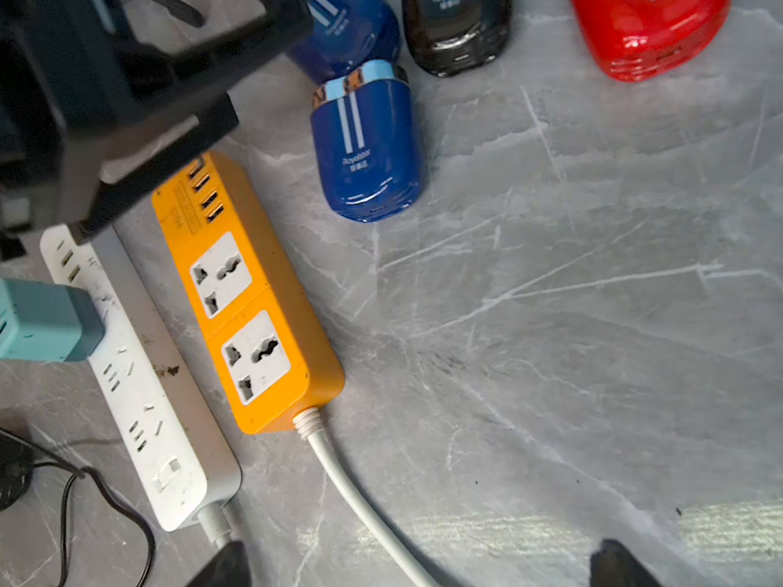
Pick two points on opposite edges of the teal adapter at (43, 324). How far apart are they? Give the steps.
Actual size ≈ 4.3 cm
Edge pixels: (42, 360), (46, 283)
Size in pixels = √((46 - 42)² + (360 - 283)²) = 77 px
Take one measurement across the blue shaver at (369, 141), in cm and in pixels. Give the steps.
Actual size ≈ 5.3 cm
Edge pixels: (316, 151), (418, 132)
Size in pixels = √((418 - 316)² + (151 - 132)²) = 104 px
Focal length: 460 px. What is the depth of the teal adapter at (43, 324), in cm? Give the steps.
Depth = focal length · actual size / size in pixels = 460 · 4.3 / 77 = 25.7 cm
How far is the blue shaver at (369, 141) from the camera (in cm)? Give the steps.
Depth = focal length · actual size / size in pixels = 460 · 5.3 / 104 = 23.4 cm
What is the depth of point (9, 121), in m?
0.085
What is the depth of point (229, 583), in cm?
8.5
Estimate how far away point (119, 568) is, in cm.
28.8
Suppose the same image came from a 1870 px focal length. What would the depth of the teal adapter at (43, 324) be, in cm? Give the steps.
Depth = focal length · actual size / size in pixels = 1870 · 4.3 / 77 = 104.4 cm
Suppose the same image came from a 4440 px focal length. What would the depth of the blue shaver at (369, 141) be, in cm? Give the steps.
Depth = focal length · actual size / size in pixels = 4440 · 5.3 / 104 = 226.3 cm
